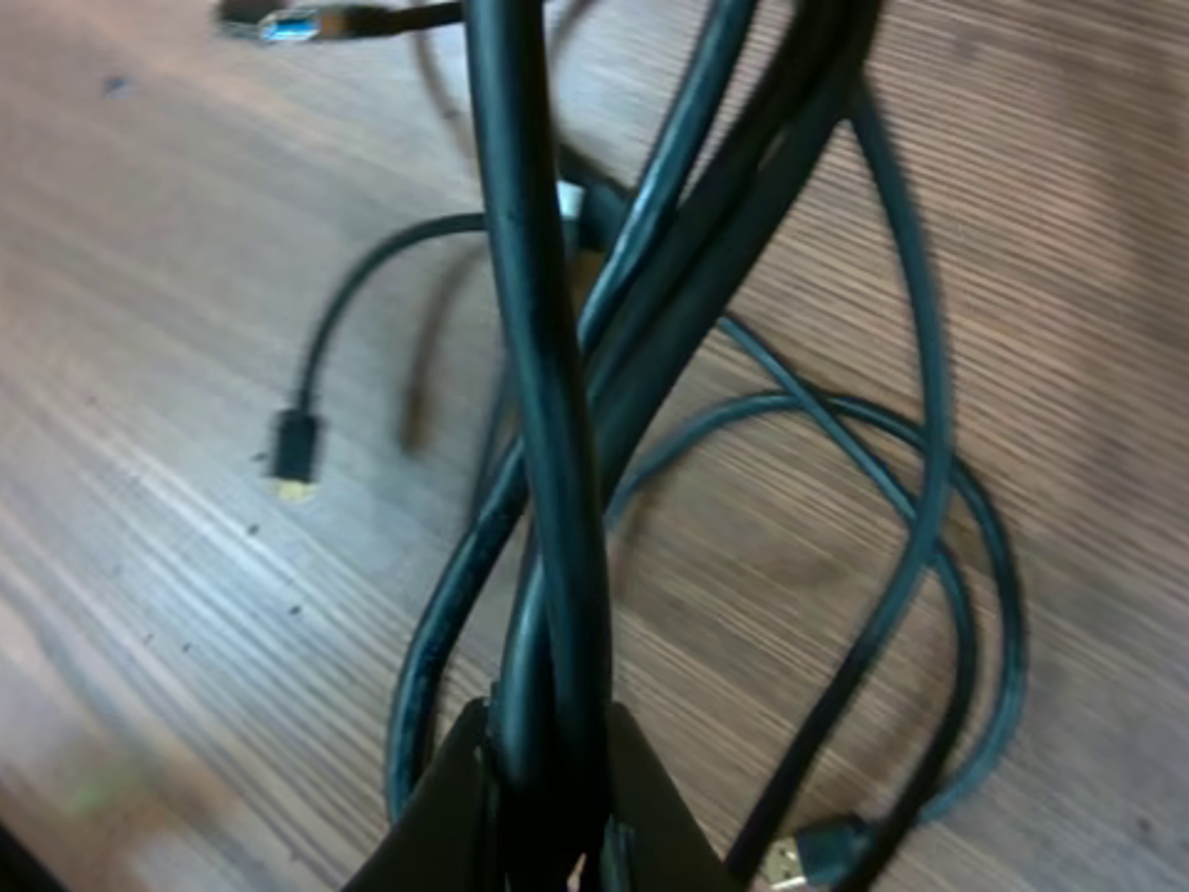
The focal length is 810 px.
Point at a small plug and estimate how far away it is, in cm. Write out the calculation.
Location: (293, 457)
Endpoints: (288, 499), (299, 411)
Size in the image = sqrt((299 - 288)^2 + (499 - 411)^2) = 89 px
Actual size: about 3.4 cm
Distance = focal length * actual size / size in the image = 810 * 3.4 / 89 = 30.9 cm
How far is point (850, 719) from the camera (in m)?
0.221
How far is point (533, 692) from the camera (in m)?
0.080
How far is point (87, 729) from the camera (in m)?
0.353
